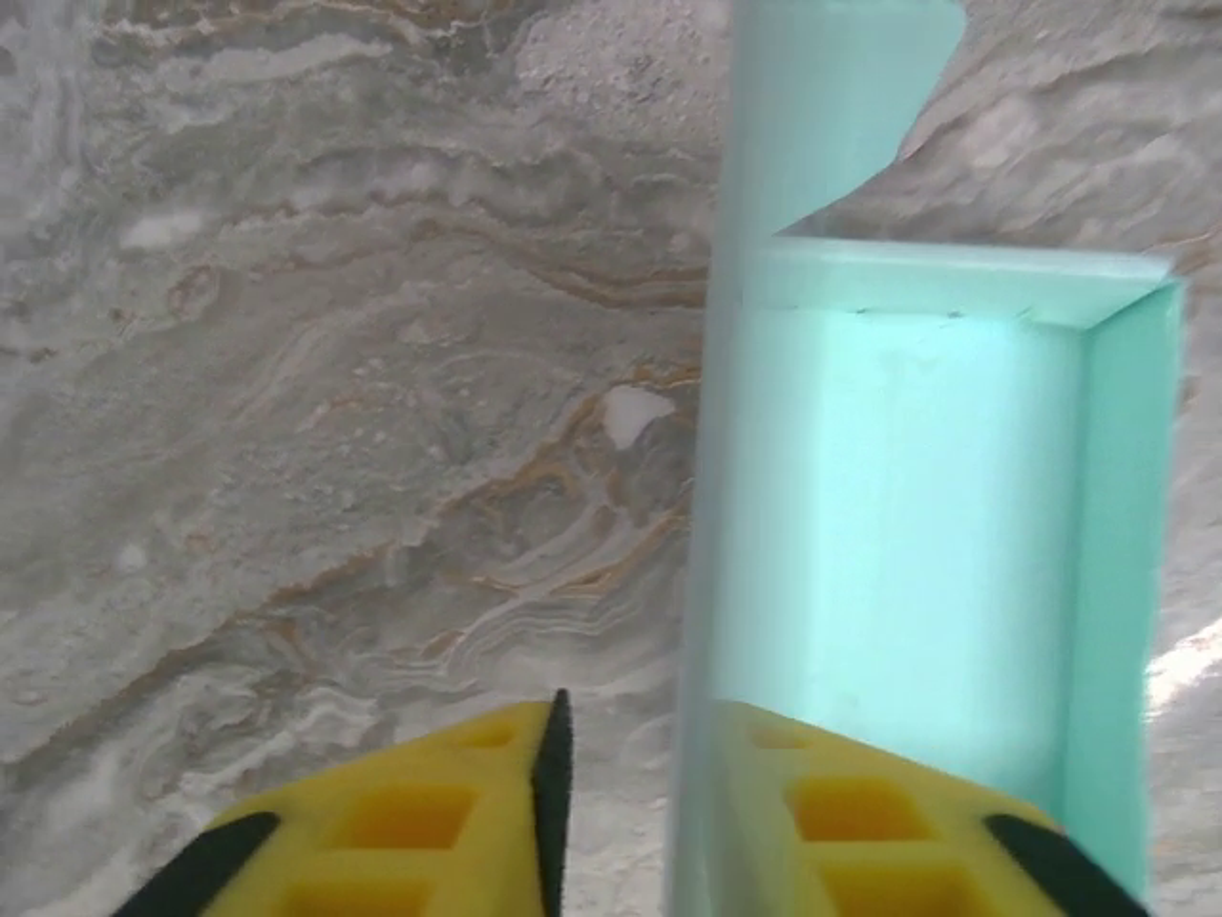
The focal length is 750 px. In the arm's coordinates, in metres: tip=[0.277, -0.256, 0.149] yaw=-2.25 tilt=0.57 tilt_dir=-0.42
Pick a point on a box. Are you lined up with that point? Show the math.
Box: pixel (898, 535)
Spot straight below the gripper: (704, 621)
Error right in the image ~ 0.055 m
Error up in the image ~ 0.025 m
Image right, in the arm's axes = (cos(yaw), sin(yaw)) = (cos(-2.25), sin(-2.25)) = (-0.628, -0.778)
Image up, in the arm's axes = (-sin(yaw), cos(yaw)) = (0.778, -0.628)
Move = error right * image right + error up * image up = 0.055 * (-0.628, -0.778) + 0.025 * (0.778, -0.628) = (-0.015, -0.058) m
Target = tip + move = (0.277, -0.256) + (-0.015, -0.058) = (0.262, -0.314) m
Distance to move = sqrt((-0.015)**2 + (-0.058)**2) = 0.060 m
Lined up (within 0.02 m)? 0.060 >= 0.02, so no
